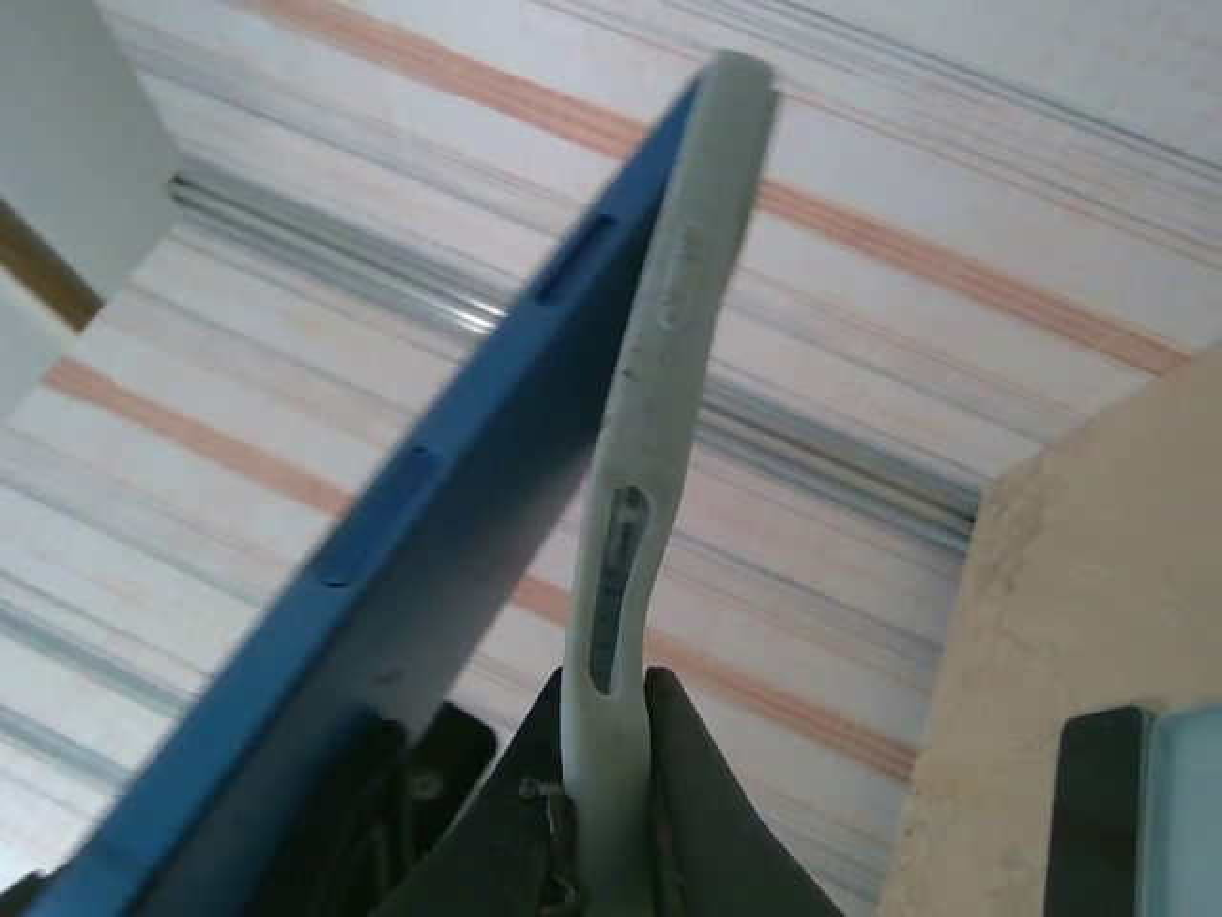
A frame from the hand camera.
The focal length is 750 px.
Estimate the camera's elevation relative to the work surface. around 0.287m
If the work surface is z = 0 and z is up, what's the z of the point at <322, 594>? around 0.318m
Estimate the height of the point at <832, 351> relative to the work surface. around 0.201m
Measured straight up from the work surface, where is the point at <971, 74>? around 0.225m
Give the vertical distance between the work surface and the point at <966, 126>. around 0.212m
